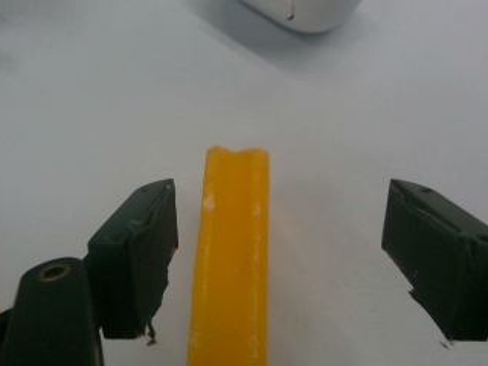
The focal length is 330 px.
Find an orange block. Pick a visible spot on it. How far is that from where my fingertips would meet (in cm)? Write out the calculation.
Where the fingertips would meet: at (278, 202), depth ~ 11.2 cm
Orange block: at (227, 340), depth ~ 11.6 cm
Forward = object depth - fingertip depth = 11.6 - 11.2 = 0.4 cm
Right of the fingertips ~ -1.7 cm
Down from the fingertips ~ 4.9 cm
Straight-line distance = sqrt(forward**2 + right**2 + down**2) = sqrt(0.4**2 + (-1.7)**2 + 4.9**2) = 5.2 cm
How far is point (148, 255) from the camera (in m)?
0.077
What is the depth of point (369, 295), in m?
0.185
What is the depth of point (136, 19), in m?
0.279
